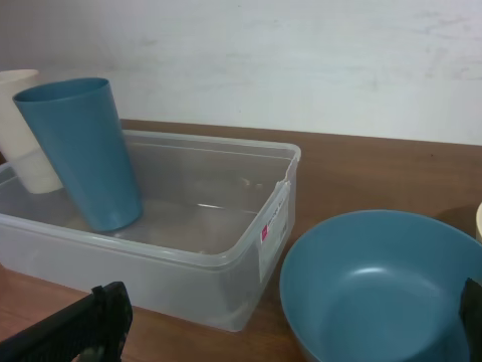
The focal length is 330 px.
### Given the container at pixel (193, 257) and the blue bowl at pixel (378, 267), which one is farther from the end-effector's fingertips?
the blue bowl

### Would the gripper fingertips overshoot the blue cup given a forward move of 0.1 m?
no

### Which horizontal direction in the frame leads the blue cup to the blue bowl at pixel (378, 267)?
right

